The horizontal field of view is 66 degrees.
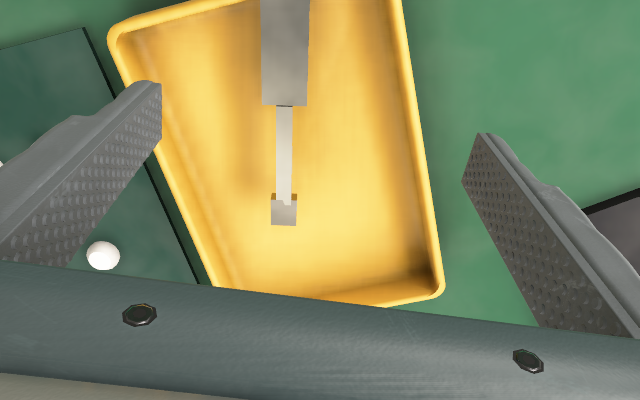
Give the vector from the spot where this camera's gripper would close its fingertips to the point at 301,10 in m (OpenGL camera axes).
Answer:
(-0.008, 0.058, -0.016)

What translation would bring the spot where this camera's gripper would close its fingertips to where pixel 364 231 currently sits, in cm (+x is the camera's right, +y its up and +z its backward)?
(2.9, -4.7, -10.7)

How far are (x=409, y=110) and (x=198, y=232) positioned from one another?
0.138 m

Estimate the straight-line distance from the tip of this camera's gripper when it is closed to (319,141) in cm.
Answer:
7.8

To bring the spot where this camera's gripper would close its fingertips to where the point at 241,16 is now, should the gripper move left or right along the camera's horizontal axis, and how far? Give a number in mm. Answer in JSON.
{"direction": "left", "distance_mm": 40}

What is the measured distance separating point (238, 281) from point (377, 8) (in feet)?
0.628

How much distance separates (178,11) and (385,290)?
0.204 m

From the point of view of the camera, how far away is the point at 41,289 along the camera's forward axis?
73 mm

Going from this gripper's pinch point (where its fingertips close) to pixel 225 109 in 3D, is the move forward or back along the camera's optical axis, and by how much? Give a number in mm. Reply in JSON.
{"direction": "forward", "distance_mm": 69}

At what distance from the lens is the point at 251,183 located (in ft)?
0.976

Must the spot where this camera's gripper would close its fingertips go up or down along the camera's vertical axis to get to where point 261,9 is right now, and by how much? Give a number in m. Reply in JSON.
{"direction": "up", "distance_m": 0.058}

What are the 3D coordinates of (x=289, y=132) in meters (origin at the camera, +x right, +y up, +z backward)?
(-0.015, 0.034, -0.248)

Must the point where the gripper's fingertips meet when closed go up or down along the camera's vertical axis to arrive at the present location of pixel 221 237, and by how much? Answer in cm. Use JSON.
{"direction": "down", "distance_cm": 5.1}

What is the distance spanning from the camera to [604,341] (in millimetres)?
83

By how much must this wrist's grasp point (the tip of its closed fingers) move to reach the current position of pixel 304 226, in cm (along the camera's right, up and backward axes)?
(-0.9, -4.4, -10.5)

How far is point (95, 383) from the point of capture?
6.1 centimetres

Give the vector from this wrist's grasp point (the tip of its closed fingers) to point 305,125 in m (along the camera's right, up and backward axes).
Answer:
(-0.008, 0.015, -0.073)

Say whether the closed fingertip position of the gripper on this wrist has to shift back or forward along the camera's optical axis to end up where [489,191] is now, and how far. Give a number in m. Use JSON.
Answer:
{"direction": "back", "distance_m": 0.022}

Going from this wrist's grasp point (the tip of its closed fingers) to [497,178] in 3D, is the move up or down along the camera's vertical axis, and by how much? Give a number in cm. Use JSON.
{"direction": "down", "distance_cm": 1.9}

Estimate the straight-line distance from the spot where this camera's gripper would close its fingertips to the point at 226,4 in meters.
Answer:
0.079
